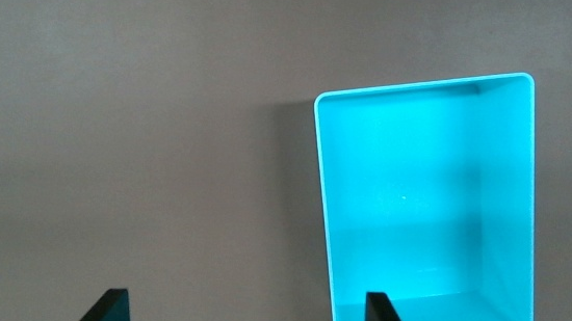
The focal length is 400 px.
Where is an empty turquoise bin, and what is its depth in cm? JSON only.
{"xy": [509, 214], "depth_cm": 49.1}
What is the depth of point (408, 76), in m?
0.522
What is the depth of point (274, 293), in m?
0.562
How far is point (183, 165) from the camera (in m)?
0.538
